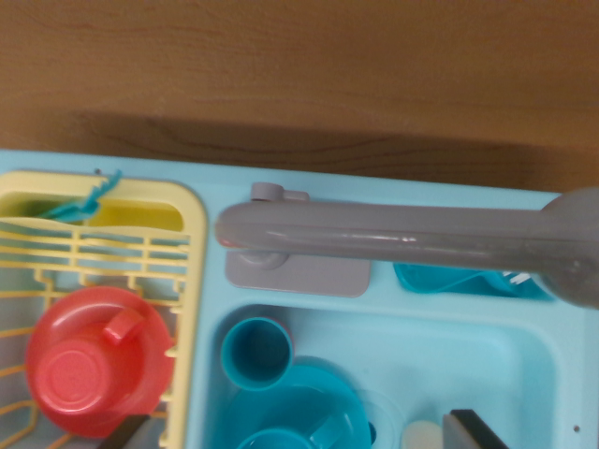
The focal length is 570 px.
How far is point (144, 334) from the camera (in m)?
0.381
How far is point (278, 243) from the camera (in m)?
0.185
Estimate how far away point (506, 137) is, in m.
0.446
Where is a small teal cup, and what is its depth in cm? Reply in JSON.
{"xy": [256, 351], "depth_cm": 38.4}
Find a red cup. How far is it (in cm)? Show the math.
Location: (98, 365)
Opposite edges: (32, 395), (164, 323)
Size in the image = sqrt((164 - 32)^2 + (395 - 323)^2) = 150 px
Physical size ≈ 9.6 cm
Depth = focal length * physical size / size in the image = 570 * 9.6 / 150 = 36.5 cm
